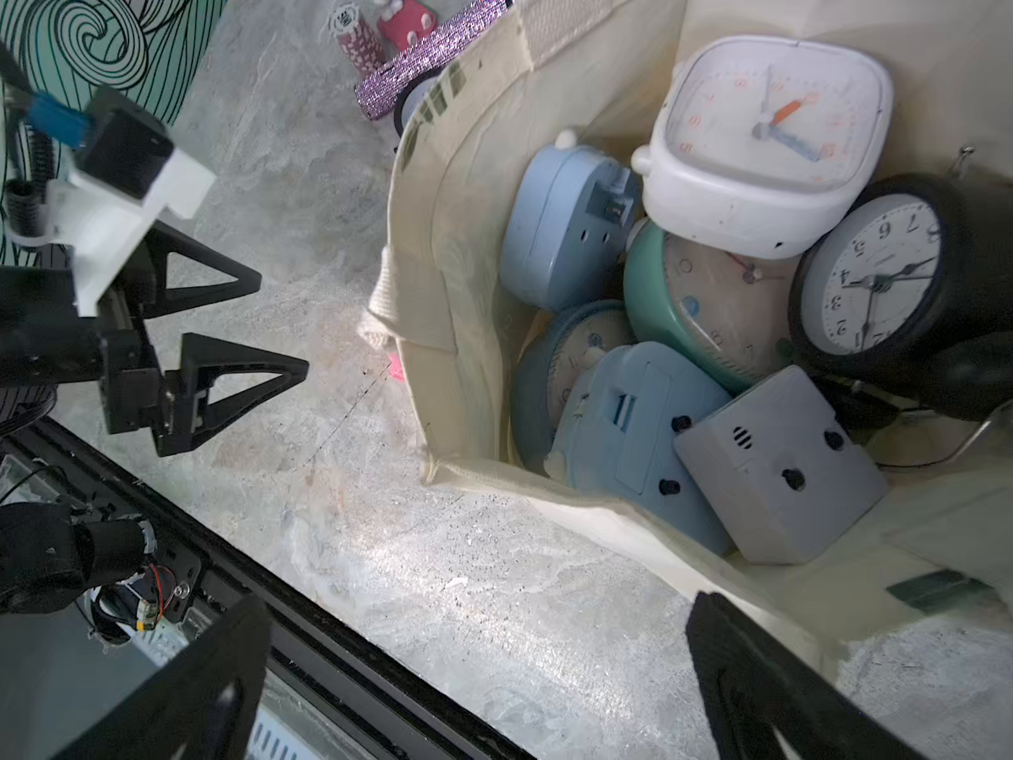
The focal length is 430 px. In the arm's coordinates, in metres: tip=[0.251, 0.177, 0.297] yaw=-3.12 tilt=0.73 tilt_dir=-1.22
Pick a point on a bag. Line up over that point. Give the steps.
Bag: at (572, 61)
Going straight down, the gripper lands at: (566, 516)
Gap right in the image ≈ 0.025 m
Gap up in the image ≈ 0.210 m
Image right, in the arm's axes = (cos(yaw), sin(yaw)) = (cos(-3.12), sin(-3.12)) = (-1.000, -0.022)
Image up, in the arm's axes = (-sin(yaw), cos(yaw)) = (0.022, -1.000)
Move = gap right × image right + gap up × image up = 0.025 × (-1.000, -0.022) + 0.210 × (0.022, -1.000) = (-0.020, -0.211) m
Goal = tip + move = (0.251, 0.177) + (-0.020, -0.211) = (0.231, -0.034) m
Distance to move = √((-0.020)² + (-0.211)²) = 0.212 m
Lined up to begin with (within 0.02 m)? 0.212 ≥ 0.02, so no
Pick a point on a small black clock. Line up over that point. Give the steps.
Small black clock: at (939, 265)
Going straight down, the gripper lands at: (566, 516)
Gap right in the image ≈ 0.149 m
Gap up in the image ≈ 0.101 m
Image right, in the arm's axes = (cos(yaw), sin(yaw)) = (cos(-3.12), sin(-3.12)) = (-1.000, -0.022)
Image up, in the arm's axes = (-sin(yaw), cos(yaw)) = (0.022, -1.000)
Move = gap right × image right + gap up × image up = 0.149 × (-1.000, -0.022) + 0.101 × (0.022, -1.000) = (-0.147, -0.104) m
Goal = tip + move = (0.251, 0.177) + (-0.147, -0.104) = (0.104, 0.073) m
Distance to move = √((-0.147)² + (-0.104)²) = 0.180 m
Lined up to begin with (within 0.02 m)? 0.180 ≥ 0.02, so no
